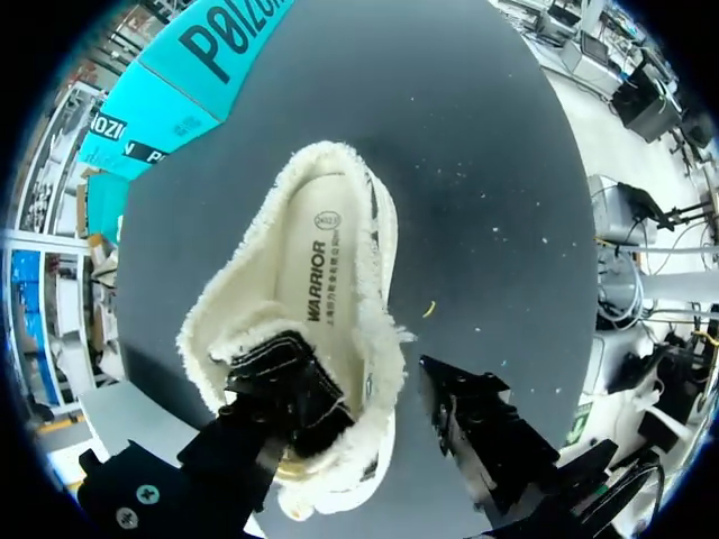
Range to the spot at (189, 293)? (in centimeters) The depth is 20 cm.
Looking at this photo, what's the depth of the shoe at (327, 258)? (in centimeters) Maybe 13 cm.
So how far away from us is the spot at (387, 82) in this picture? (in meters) I'd estimate 0.16 m.
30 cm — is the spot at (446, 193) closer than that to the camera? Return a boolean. true
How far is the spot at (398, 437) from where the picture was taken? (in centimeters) Close to 16 cm.
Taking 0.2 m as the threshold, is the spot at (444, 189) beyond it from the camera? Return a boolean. false
